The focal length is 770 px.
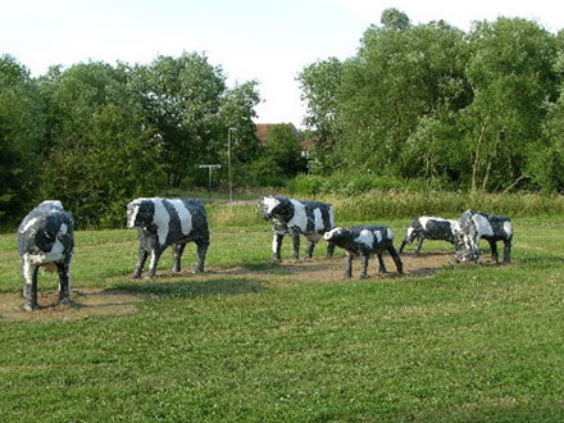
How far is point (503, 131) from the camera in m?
42.0

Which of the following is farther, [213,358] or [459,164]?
[459,164]

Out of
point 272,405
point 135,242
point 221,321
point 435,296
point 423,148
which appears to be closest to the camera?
point 272,405

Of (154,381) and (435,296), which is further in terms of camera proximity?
(435,296)

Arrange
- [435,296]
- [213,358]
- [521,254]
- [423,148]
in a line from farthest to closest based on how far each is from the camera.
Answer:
[423,148], [521,254], [435,296], [213,358]

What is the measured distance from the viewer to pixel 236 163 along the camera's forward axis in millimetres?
66959

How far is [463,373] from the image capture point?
27.9ft

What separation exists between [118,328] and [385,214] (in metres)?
21.1

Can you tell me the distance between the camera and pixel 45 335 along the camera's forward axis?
33.4ft

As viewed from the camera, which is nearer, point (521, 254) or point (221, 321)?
point (221, 321)

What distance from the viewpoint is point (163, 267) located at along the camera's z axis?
16.5 m

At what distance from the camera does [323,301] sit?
12.6m

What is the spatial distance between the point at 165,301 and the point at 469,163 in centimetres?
3587

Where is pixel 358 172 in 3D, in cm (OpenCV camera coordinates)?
(463, -237, 4706)

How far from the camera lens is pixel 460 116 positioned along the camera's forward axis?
43.6m

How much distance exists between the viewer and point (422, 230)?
18.0 metres

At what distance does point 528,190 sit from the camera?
43005 mm

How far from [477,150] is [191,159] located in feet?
96.1

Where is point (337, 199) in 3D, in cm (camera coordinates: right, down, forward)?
(233, -51, 3237)

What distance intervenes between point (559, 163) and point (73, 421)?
35795mm

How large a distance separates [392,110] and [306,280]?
3312 cm

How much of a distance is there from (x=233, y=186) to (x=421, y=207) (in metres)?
35.3

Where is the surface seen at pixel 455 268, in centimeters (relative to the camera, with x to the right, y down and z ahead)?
(357, 117, 1597)
